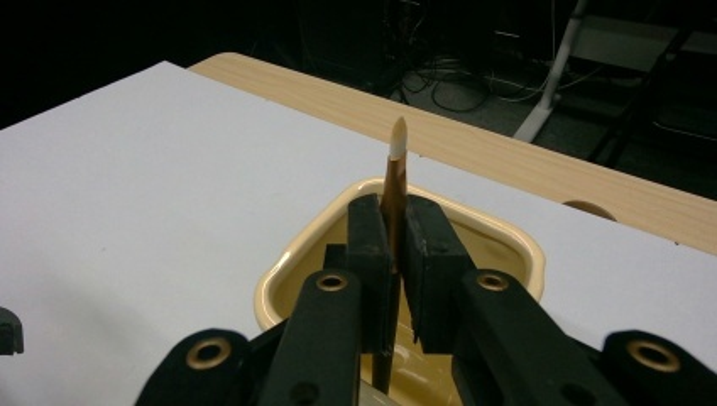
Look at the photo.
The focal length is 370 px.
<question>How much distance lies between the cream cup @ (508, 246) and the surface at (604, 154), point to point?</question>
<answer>~145.1 cm</answer>
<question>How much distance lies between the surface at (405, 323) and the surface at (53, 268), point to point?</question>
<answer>~25.5 cm</answer>
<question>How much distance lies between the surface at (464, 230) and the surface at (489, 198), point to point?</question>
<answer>~16.3 cm</answer>
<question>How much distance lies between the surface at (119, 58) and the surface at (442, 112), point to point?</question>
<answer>~117.4 cm</answer>
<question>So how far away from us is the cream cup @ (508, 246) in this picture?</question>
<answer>The depth is 13.7 cm.</answer>
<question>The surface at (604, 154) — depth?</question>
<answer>It's 131.1 cm away.</answer>
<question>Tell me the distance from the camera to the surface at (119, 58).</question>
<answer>About 107.3 cm.</answer>
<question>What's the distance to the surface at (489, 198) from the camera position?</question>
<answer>That's 29.7 cm.</answer>
